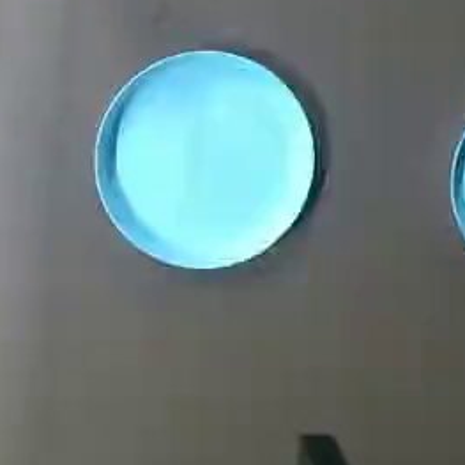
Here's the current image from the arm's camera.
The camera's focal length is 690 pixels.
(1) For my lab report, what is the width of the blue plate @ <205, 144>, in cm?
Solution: 18.5 cm.
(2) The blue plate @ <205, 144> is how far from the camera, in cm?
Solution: 59.1 cm.
